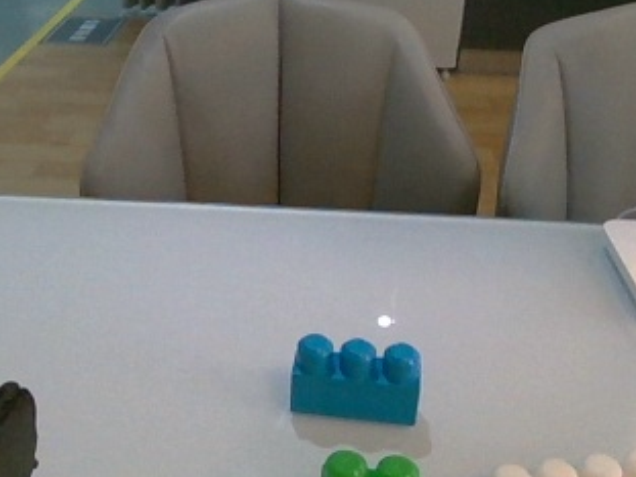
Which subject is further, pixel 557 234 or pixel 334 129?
pixel 334 129

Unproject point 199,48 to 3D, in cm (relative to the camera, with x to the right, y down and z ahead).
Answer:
(-14.6, -23.3, 99.8)

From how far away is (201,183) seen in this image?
3.385ft

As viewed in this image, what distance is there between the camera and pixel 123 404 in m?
0.63

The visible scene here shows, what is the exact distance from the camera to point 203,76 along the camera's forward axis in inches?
39.44

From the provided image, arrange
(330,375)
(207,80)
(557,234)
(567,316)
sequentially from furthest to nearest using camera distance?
(207,80) → (557,234) → (567,316) → (330,375)

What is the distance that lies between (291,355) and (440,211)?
0.37m

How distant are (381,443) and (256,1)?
614mm

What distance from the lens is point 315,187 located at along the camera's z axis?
1.04 metres

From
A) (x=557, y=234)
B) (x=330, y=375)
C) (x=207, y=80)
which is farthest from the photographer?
(x=207, y=80)

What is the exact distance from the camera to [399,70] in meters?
0.98

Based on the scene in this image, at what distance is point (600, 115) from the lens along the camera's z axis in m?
0.99

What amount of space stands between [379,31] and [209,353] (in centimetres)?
48.7

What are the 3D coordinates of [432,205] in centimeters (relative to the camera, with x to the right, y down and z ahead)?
(13.7, -3.9, 98.7)

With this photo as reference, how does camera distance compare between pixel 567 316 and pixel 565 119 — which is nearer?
pixel 567 316

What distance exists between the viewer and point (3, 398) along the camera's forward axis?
9.2 centimetres

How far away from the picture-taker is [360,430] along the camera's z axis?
1.998 ft

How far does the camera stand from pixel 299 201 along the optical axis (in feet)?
3.44

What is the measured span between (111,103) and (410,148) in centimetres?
36.5

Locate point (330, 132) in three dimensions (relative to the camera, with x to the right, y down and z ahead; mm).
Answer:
(15, -132, 1015)

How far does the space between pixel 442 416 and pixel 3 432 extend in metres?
0.57

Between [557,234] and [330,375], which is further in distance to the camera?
[557,234]

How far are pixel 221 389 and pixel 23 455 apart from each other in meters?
0.56
